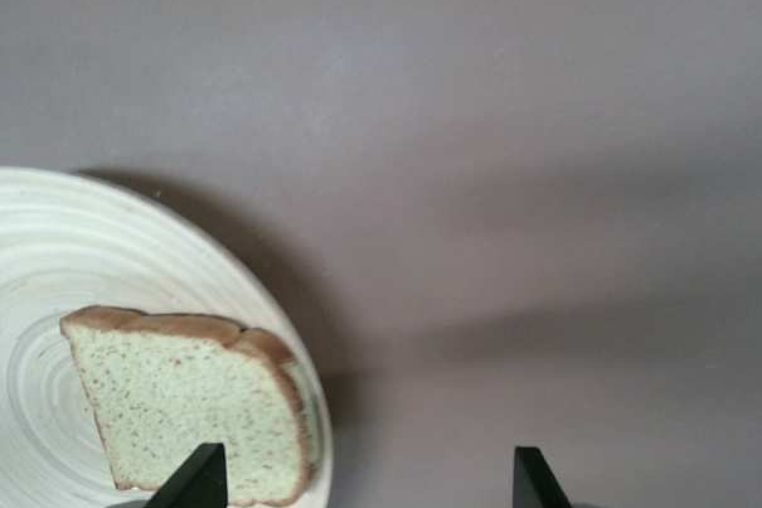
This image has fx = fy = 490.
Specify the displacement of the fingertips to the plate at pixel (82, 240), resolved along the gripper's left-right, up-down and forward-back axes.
6.3 inches to the left, 2.7 inches up, 4.0 inches forward
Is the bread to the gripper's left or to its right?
left
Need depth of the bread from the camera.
about 9.9 inches
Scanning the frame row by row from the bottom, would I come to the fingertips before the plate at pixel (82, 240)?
yes
